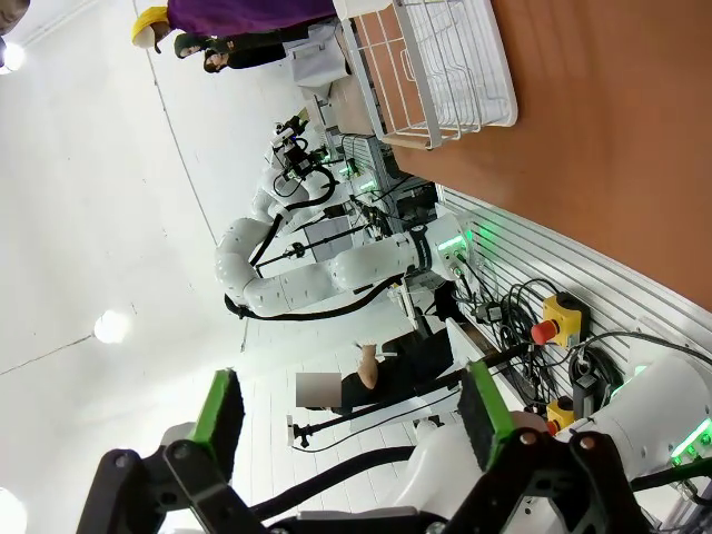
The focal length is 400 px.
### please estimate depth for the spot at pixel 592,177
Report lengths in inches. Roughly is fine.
around 16 inches

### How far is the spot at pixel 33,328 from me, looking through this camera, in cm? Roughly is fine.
around 424 centimeters

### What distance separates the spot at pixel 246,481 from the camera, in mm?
around 2857 millimeters

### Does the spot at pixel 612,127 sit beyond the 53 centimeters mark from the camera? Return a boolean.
false

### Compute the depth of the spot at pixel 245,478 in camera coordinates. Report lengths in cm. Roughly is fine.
around 288 centimeters

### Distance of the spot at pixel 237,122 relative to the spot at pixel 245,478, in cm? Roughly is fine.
around 390 centimeters

